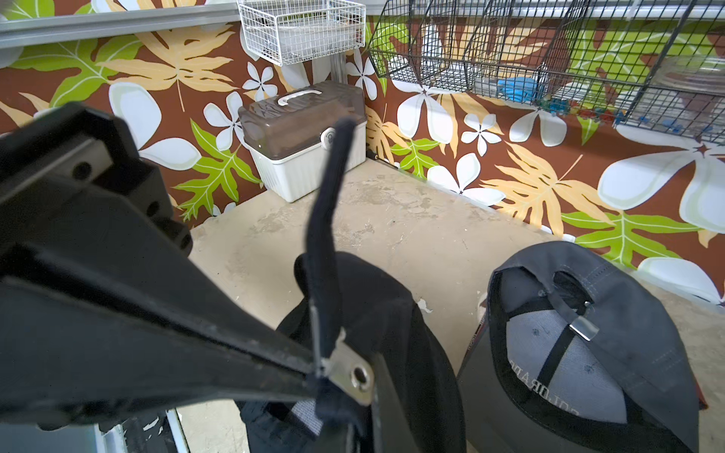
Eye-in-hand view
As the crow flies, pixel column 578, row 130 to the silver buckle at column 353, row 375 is 62 centimeters.
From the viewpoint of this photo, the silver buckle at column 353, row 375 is 7 centimeters away.
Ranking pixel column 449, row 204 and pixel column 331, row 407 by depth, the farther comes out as pixel column 449, row 204.
